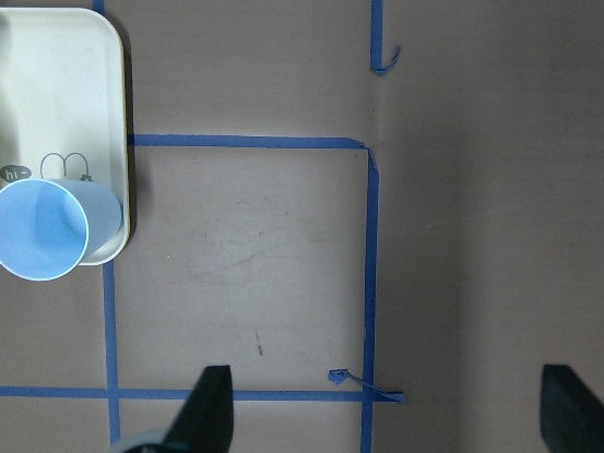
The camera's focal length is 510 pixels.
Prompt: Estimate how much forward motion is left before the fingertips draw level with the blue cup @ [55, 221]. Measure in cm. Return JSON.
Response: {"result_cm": 28.2}

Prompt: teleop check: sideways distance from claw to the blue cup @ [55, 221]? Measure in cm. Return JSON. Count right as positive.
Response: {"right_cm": -27.4}

